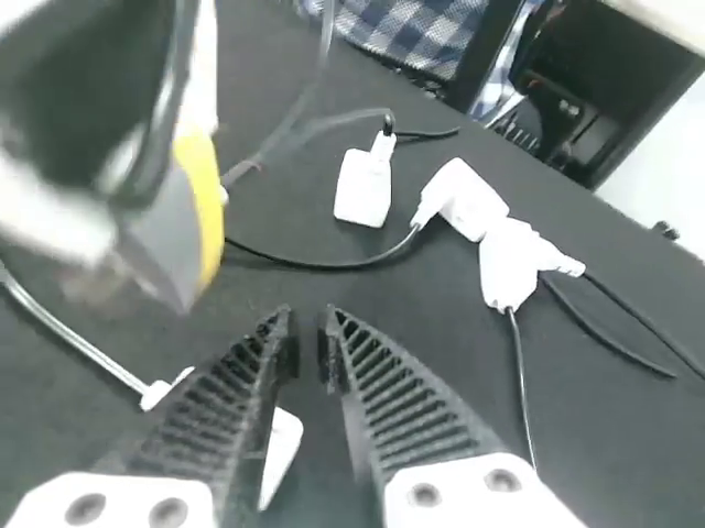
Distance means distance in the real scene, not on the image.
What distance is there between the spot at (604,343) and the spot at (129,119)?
0.286 m

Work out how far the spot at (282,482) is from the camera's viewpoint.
0.185 m

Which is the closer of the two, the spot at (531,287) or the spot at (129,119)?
The spot at (129,119)

